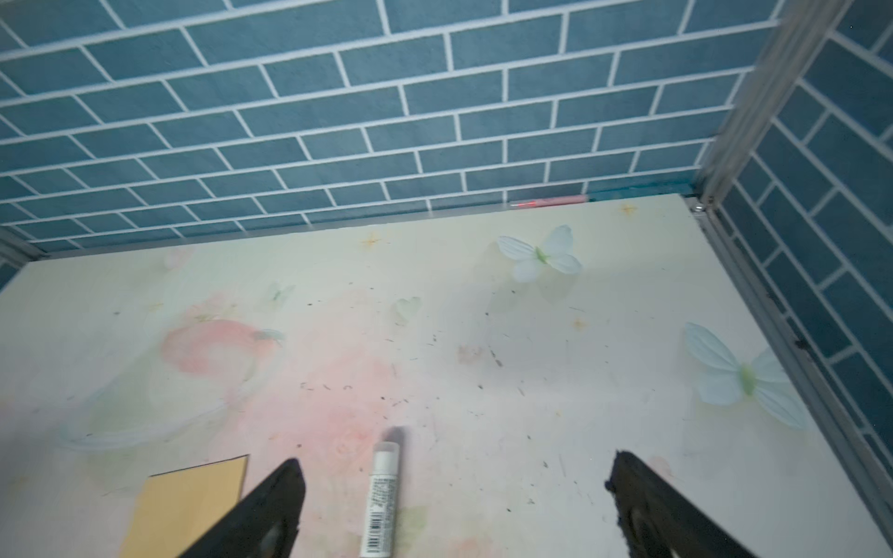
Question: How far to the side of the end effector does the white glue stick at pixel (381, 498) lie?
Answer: Roughly 6.3 centimetres left.

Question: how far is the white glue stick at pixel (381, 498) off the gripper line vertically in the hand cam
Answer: Nudge it 19.4 centimetres down.

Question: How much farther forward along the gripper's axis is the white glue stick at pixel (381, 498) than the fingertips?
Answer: About 11.3 centimetres.

